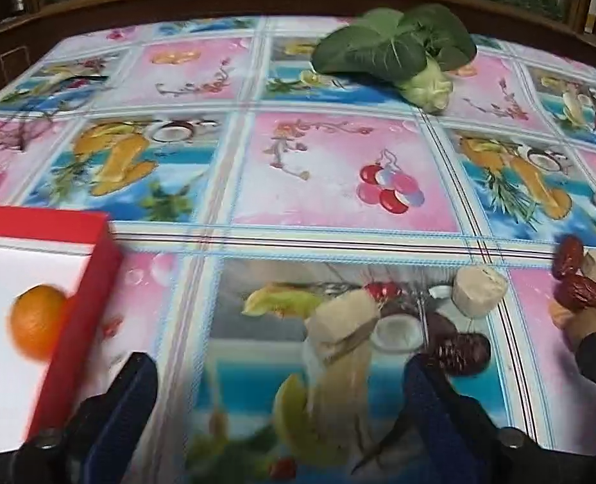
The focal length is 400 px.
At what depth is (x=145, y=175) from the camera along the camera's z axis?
0.751ft

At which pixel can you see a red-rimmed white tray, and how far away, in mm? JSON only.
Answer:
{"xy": [74, 306], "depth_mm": 128}

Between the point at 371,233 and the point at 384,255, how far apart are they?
0.051 feet

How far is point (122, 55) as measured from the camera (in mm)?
370

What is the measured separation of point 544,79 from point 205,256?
1.373ft

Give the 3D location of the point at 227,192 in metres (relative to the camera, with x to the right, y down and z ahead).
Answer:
(-0.039, -0.028, 0.218)

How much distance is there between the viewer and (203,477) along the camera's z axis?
0.114 metres

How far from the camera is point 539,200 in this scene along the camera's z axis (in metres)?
0.227

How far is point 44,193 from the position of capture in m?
0.217

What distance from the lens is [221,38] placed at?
1.247 feet

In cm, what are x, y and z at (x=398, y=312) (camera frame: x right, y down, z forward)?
(4.3, 3.0, 16.5)

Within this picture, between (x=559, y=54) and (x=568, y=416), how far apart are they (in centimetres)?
130.8

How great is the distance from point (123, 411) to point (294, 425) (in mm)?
67

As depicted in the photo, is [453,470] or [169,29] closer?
[453,470]

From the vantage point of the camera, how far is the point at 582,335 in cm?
14.0

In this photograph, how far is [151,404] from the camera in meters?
0.101

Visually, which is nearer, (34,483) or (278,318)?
(34,483)

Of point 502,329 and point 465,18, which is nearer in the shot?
point 502,329
